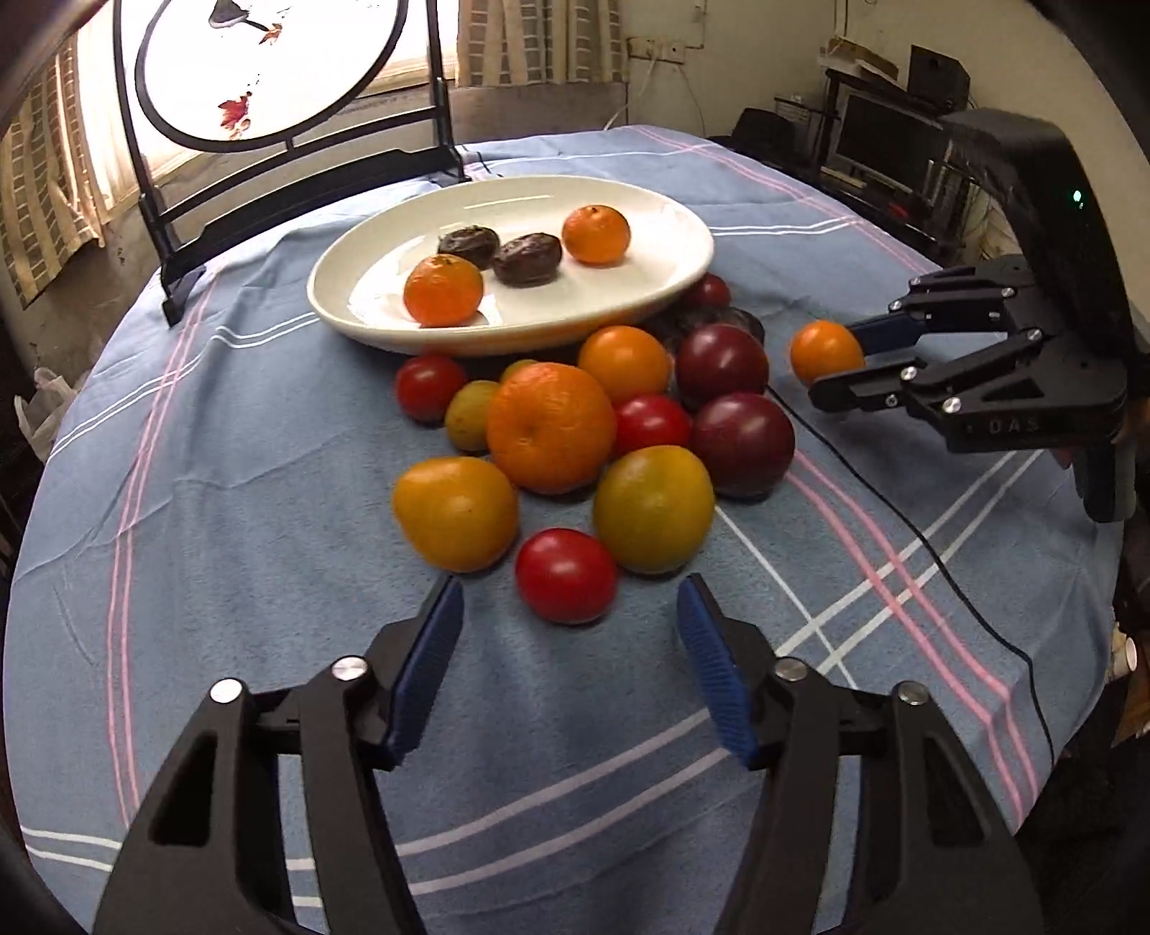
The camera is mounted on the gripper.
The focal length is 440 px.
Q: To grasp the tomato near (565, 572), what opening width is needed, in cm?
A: roughly 2.9 centimeters
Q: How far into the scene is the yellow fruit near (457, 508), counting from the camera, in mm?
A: roughly 126 millimeters
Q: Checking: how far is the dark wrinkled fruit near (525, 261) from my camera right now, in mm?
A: roughly 229 millimeters
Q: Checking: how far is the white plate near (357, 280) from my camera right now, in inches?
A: roughly 9.8 inches
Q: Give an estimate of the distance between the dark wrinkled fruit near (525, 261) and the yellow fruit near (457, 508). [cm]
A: roughly 16.5 centimeters
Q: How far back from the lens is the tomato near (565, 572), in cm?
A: roughly 11.8 centimeters
